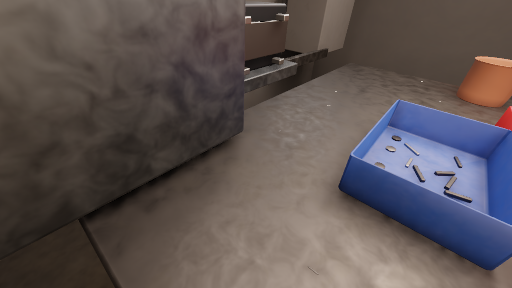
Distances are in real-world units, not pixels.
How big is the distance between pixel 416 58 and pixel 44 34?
2.75 meters

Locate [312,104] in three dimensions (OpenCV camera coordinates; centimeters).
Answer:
(27.1, -18.9, 103.0)

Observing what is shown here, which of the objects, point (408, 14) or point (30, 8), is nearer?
point (30, 8)

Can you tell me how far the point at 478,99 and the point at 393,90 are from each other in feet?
1.25

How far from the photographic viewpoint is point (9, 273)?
1050 mm

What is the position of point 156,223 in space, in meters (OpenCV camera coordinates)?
(-0.220, 0.175, 0.474)

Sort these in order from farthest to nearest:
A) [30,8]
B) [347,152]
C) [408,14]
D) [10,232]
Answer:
[408,14] > [347,152] > [10,232] > [30,8]

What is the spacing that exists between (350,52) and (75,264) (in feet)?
9.88

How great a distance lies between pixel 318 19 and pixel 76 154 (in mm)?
1759

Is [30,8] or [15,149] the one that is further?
[15,149]

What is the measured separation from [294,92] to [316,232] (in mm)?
823

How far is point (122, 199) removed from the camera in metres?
0.52

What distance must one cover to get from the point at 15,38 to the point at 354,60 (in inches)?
111.43

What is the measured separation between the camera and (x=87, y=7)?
12.39 inches

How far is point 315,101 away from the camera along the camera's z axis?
1061 millimetres

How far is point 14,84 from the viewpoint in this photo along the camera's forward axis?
29.2 cm

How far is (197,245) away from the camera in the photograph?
0.44 metres

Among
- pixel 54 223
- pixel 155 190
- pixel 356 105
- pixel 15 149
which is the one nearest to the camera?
pixel 15 149

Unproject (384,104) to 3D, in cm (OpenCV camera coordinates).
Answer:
(63.9, -19.7, 107.0)

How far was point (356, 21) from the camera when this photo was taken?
7.759ft

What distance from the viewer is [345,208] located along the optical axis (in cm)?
53.2

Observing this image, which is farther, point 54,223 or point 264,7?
point 264,7

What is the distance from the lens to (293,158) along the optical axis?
684 millimetres
